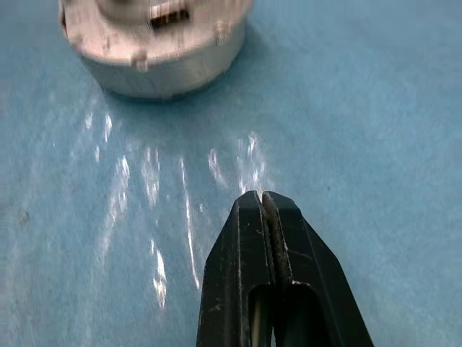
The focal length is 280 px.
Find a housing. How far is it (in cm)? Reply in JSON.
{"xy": [156, 50], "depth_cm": 12.7}
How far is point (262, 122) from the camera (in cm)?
14.2
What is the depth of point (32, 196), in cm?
13.3
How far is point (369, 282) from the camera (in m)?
0.108
